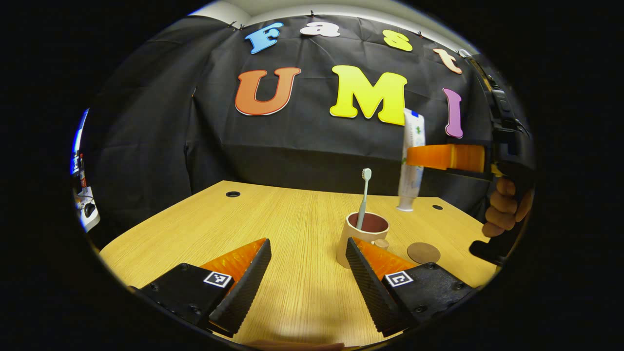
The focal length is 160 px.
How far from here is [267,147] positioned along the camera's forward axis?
1.942 ft

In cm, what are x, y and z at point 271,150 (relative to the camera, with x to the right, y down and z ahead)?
(-15.2, -13.6, 59.5)

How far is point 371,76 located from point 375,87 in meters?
0.074

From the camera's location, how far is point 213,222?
12.21 inches

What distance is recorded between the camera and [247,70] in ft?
1.721

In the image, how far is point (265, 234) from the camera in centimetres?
30.5

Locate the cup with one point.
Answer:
[362, 236]

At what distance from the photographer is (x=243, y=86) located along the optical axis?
543 mm

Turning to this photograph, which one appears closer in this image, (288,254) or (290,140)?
(288,254)

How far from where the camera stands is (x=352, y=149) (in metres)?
0.580

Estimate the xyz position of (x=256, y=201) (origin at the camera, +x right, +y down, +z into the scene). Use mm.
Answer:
(-167, 71, 463)

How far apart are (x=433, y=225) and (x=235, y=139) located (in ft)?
2.701

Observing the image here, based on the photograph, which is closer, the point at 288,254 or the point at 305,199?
the point at 288,254

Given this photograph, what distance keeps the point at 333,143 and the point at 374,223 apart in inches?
16.38

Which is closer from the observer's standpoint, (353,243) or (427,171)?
(353,243)

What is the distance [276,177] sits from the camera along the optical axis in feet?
2.047

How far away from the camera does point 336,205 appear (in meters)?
0.493

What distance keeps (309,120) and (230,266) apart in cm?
59.4
